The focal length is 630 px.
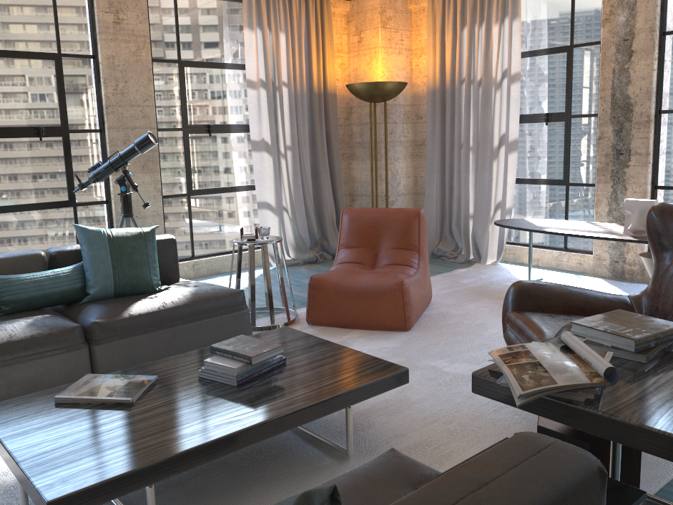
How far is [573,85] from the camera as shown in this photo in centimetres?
580

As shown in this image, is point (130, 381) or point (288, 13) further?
point (288, 13)

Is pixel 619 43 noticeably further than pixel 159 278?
Yes

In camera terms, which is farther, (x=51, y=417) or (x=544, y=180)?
(x=544, y=180)

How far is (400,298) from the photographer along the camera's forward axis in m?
4.24

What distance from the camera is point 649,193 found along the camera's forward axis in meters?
5.37

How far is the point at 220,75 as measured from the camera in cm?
623

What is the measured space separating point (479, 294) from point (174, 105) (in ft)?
10.8

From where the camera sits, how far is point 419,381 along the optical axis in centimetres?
339

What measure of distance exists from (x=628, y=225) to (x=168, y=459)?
388 centimetres

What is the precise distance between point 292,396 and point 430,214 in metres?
4.70

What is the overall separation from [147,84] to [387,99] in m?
2.28

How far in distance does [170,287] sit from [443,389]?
1871 mm

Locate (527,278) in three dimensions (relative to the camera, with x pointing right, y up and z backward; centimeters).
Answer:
(172, -23, -572)

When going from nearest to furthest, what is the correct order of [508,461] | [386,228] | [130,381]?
[508,461]
[130,381]
[386,228]

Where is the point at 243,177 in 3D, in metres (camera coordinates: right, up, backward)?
(-0.96, 0.78, -6.53)

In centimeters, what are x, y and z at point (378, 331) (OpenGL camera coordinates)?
(29, -53, -430)

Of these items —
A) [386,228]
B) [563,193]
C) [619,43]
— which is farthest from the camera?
[563,193]

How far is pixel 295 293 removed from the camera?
546cm

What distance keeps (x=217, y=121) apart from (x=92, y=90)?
1246mm

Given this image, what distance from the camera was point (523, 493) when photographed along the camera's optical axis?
112 cm

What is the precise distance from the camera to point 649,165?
5.33 meters

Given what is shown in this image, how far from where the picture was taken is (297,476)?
2.50 meters
